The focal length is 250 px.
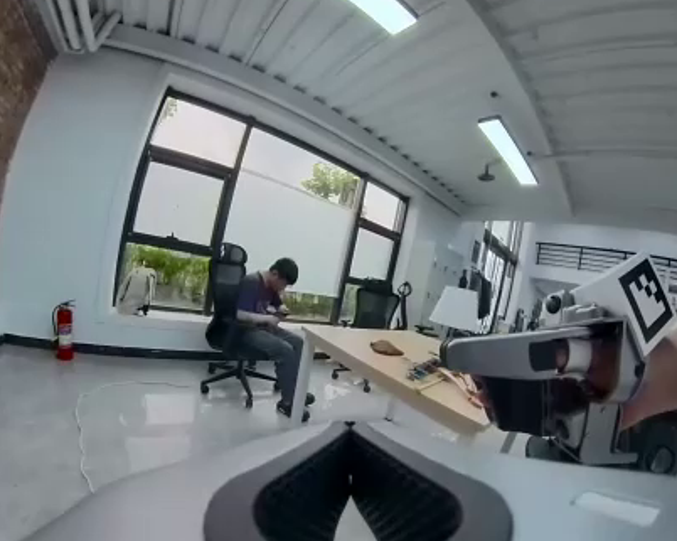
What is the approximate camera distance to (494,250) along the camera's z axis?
15.385 feet

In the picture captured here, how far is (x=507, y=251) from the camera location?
4685mm

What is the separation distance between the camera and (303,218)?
3039 mm

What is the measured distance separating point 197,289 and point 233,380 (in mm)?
1034

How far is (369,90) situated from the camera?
221.4cm

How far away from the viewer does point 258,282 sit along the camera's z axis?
1744mm

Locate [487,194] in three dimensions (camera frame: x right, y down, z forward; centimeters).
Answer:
(239.8, -127.5, 372.4)

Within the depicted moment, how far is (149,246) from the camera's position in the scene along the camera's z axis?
213.3 centimetres

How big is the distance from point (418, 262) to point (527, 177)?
71.54 inches

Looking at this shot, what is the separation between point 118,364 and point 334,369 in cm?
205.6

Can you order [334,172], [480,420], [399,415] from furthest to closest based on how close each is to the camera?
[334,172], [399,415], [480,420]

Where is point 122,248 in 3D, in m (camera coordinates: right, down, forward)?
(-1.981, -0.243, 1.947)

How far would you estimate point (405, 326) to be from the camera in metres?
2.863

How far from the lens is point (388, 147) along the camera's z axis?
3.177 m

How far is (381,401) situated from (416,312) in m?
1.621

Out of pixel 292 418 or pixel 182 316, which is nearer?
pixel 292 418

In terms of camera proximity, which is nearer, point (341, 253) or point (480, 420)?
point (480, 420)

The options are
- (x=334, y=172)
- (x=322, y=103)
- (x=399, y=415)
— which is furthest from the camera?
(x=334, y=172)

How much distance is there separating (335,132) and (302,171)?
59.7 cm

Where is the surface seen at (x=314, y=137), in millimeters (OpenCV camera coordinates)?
(-284, -1540, 2791)

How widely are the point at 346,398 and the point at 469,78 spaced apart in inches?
115.25

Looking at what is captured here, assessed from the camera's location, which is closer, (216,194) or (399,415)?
(399,415)

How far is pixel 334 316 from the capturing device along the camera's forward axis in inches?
134.35
